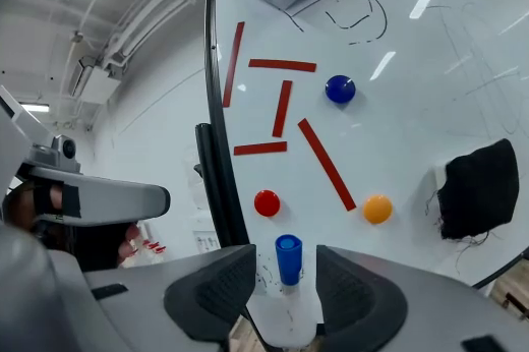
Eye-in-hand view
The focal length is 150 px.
How wide do my fingers need to spread to hold the round red magnet?
1) 2.9 cm 2) 5.1 cm 3) 1.6 cm
1)
How far is the round red magnet from where the picture was taken?
1) 16.3 cm 2) 72.0 cm 3) 34.3 cm 4) 7.8 cm
1)
